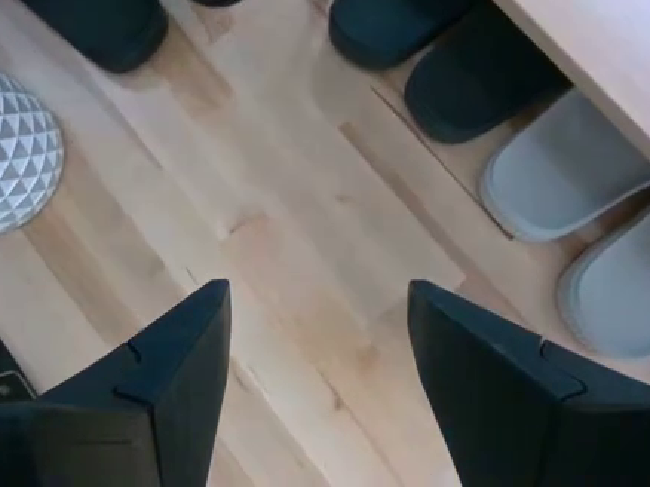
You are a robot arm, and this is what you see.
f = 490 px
**Question:** If the gripper moves right in the camera's view, relative to the light grey slide at 566,168 is it heading away from it or toward it?
**Answer:** toward it

**Question:** Is the light grey slide at 566,168 most distant from the right or left edge of the photo?
**Answer:** left

**Question:** If the gripper's shell got scuffed by the black slide at 487,73, which side, right or left in the camera's view, would the scuff most likely be on?
**Answer:** right

**Question:** Is the left half of the image free of the black slide at 487,73?
**Answer:** yes

